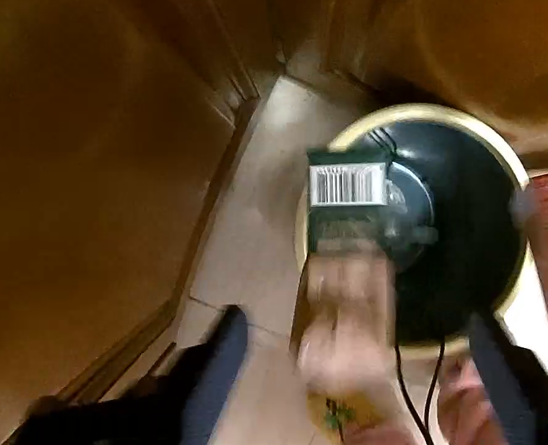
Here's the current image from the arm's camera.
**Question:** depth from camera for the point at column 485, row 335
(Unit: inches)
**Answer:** 3.7 in

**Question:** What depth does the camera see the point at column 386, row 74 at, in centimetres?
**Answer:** 33.0 cm

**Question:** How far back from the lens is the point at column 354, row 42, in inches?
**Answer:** 11.6 in

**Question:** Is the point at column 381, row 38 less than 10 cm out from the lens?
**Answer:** No

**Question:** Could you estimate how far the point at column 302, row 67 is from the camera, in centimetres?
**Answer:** 43.6 cm

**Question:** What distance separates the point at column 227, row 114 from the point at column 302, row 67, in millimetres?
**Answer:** 124 mm

